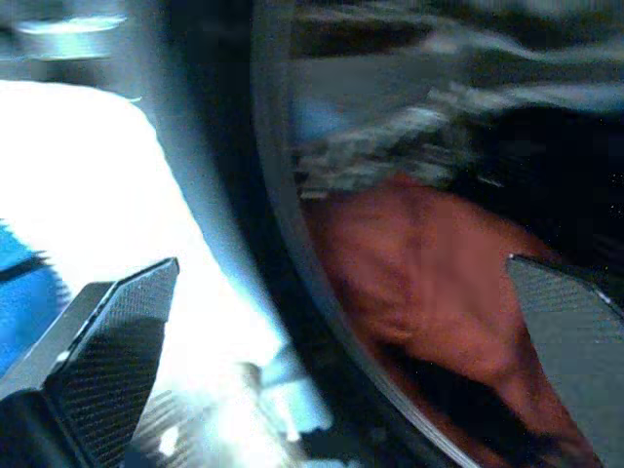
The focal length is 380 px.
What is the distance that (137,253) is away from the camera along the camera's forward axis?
196 mm

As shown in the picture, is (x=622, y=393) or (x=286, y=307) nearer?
(x=622, y=393)

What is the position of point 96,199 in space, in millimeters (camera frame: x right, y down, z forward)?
(-111, -17, 196)

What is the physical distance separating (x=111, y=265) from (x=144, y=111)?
0.081 meters

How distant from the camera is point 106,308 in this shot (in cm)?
7.3

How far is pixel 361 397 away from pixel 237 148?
149mm

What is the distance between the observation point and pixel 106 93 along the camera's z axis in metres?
0.195

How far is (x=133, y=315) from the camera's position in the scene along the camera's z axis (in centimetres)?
8.4

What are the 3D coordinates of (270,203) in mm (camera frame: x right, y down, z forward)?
(-22, -17, 217)

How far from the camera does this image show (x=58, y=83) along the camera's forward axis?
186 millimetres

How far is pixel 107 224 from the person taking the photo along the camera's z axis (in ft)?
0.645

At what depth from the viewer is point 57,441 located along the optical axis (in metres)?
0.056

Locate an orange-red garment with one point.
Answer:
(409, 264)

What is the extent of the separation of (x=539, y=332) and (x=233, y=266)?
14.7 cm

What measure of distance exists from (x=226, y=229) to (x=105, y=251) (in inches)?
2.46

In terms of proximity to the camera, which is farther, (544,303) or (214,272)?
(214,272)

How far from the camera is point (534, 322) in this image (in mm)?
98
